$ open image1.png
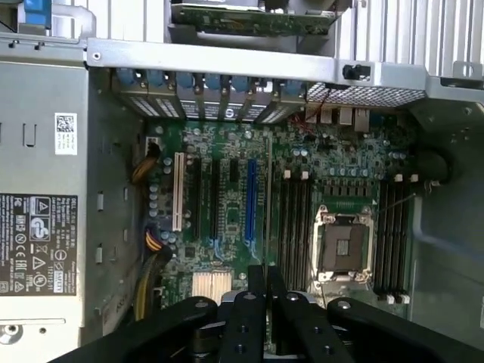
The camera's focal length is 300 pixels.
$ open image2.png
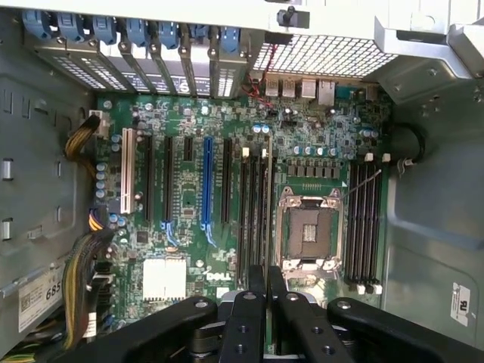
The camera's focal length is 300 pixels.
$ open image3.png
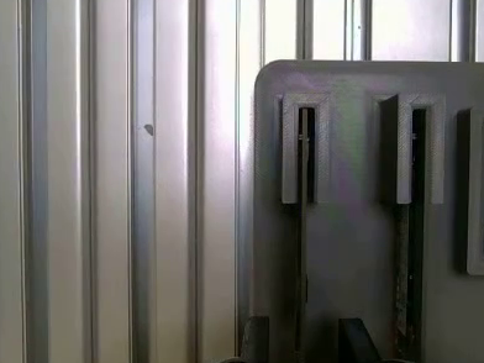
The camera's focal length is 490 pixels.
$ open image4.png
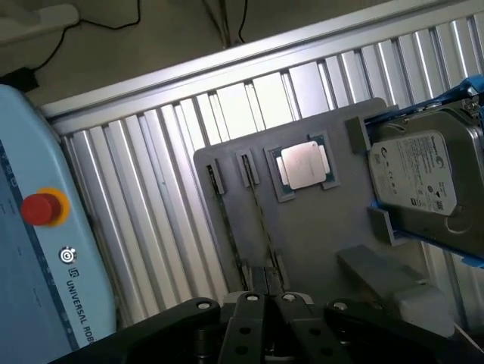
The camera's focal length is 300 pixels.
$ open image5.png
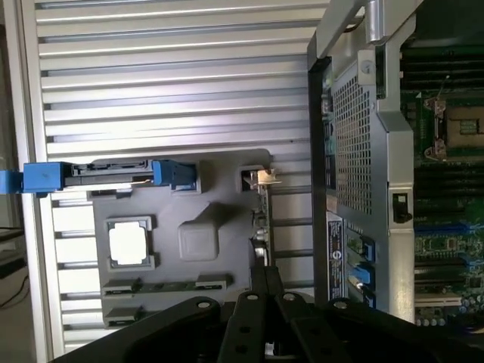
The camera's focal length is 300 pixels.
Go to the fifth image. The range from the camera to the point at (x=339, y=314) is 3.8 inches.
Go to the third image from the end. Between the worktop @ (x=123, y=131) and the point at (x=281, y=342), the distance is 3.9 inches.
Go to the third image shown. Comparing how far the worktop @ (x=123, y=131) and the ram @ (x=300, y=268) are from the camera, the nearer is the ram.
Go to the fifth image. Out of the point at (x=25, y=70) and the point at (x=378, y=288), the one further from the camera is the point at (x=25, y=70).
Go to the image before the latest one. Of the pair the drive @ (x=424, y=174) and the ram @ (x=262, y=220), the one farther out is the ram.
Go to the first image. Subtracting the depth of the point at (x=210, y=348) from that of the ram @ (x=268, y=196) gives 9.9 inches.
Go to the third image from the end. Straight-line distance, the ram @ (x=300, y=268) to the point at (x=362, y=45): 3.4 inches.
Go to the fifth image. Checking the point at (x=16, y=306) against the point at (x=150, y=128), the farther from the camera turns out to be the point at (x=16, y=306).
